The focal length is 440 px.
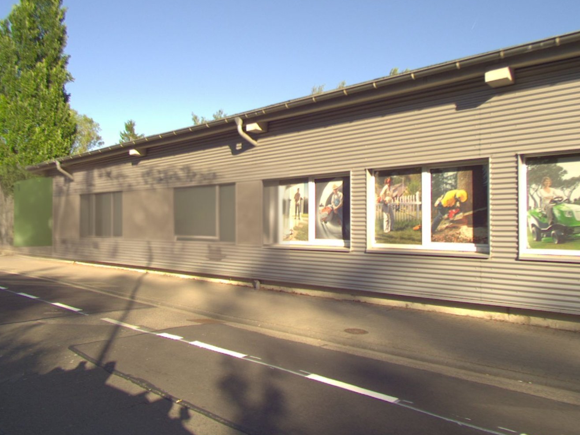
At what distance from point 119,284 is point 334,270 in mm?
6527

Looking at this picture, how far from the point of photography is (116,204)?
14.8 meters

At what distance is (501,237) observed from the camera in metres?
6.52

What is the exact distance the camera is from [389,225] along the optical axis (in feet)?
25.8

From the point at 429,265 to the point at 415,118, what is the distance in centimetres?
238

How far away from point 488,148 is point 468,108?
0.69m

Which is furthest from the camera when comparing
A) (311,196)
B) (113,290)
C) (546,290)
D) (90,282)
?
(90,282)

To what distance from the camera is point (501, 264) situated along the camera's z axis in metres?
6.46

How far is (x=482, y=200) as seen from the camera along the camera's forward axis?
6856 millimetres

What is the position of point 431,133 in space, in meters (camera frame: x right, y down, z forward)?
(2.30, -1.33, 7.18)

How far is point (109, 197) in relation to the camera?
14364mm

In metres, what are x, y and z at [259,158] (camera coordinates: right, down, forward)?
(-0.67, -1.27, 9.75)

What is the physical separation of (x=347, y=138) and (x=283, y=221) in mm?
2345

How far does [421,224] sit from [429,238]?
263 mm

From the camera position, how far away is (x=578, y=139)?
19.3ft

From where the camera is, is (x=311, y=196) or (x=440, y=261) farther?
(x=311, y=196)

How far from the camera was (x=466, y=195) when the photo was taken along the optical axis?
6.98m

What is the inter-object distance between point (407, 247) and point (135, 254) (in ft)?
28.5

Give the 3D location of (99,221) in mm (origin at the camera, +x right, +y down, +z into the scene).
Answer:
(-6423, 115, 14765)

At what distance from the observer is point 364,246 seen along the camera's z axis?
7988mm

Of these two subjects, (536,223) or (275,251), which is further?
(275,251)

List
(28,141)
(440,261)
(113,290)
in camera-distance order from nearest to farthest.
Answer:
(440,261) → (113,290) → (28,141)
